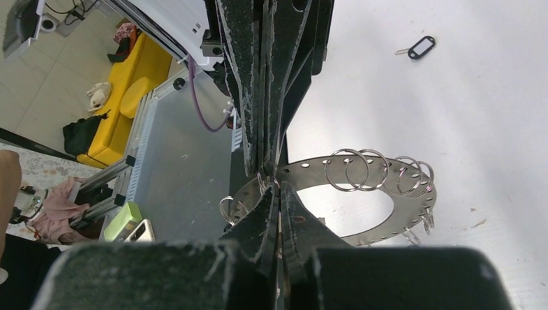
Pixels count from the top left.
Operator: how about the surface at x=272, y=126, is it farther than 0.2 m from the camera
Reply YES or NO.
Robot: NO
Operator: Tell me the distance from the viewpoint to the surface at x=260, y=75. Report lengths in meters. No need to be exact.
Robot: 0.14
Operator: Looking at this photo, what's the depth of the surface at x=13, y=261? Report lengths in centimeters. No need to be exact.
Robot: 86
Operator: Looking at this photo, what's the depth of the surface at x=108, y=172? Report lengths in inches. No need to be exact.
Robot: 36
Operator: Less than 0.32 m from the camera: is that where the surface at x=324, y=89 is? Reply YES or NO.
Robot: NO
